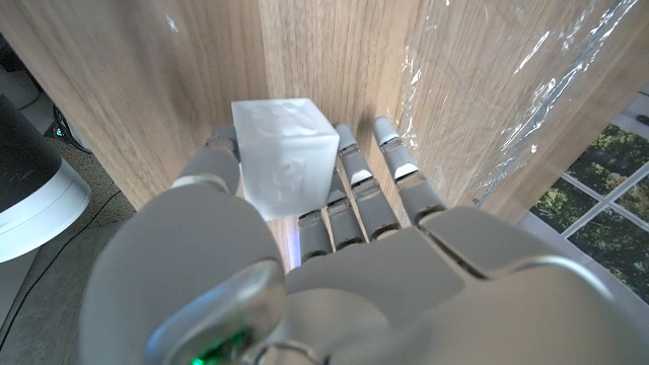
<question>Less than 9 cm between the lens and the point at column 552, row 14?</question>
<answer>Nope</answer>
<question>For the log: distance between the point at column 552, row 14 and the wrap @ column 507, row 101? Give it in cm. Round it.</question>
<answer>8 cm</answer>
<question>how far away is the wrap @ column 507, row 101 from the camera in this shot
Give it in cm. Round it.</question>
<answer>26 cm</answer>
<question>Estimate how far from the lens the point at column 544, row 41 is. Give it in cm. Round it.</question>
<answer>22 cm</answer>
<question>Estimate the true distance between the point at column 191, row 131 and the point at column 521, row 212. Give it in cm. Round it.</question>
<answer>73 cm</answer>
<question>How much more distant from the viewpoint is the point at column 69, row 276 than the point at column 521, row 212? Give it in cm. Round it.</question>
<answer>45 cm</answer>
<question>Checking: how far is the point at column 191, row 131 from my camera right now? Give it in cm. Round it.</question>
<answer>14 cm</answer>
